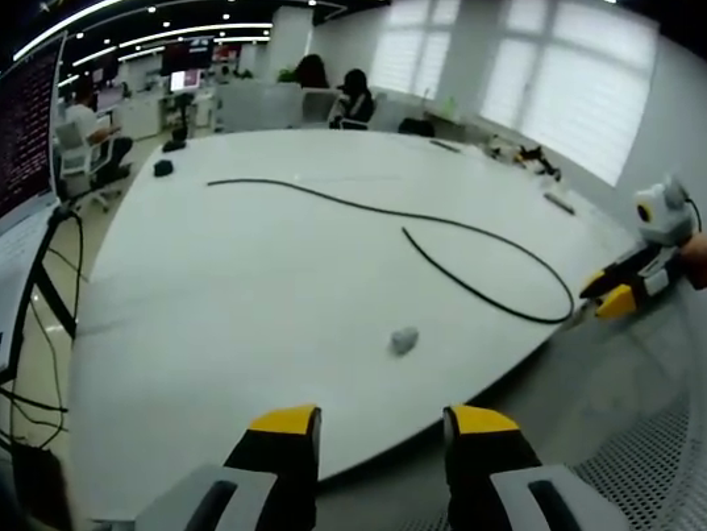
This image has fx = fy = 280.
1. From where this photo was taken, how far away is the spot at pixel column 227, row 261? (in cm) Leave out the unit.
37.7
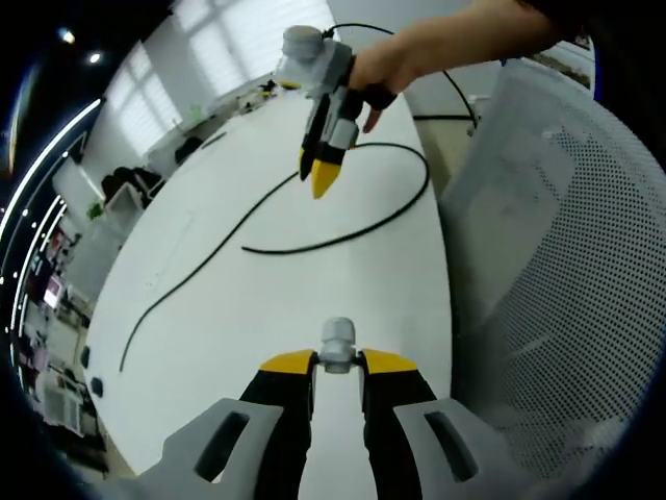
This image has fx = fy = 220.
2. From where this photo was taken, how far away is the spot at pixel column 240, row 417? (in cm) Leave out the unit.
4.8
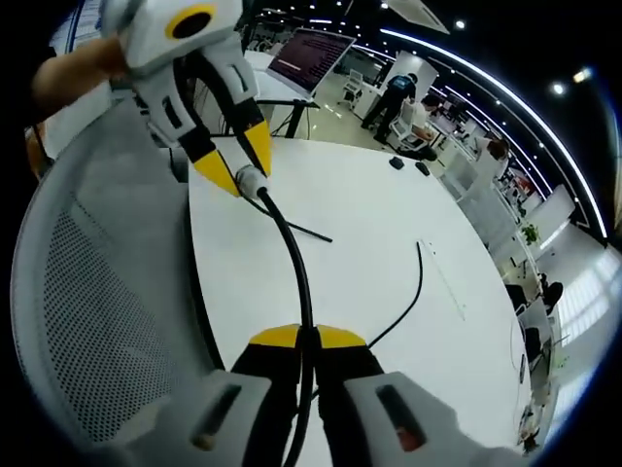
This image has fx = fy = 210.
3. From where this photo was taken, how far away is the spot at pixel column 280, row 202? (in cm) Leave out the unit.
42.4
